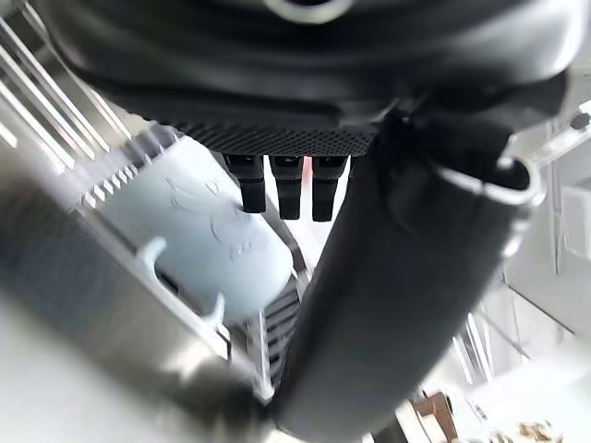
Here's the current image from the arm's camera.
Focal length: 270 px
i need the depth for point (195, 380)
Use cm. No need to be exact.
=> 10 cm
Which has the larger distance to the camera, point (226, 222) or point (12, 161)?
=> Point (226, 222)
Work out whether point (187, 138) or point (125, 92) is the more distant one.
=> Point (187, 138)
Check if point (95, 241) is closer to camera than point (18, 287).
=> No
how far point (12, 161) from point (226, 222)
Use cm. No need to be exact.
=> 10 cm
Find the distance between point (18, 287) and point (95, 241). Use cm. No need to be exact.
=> 5 cm
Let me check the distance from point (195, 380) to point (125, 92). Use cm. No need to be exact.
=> 10 cm
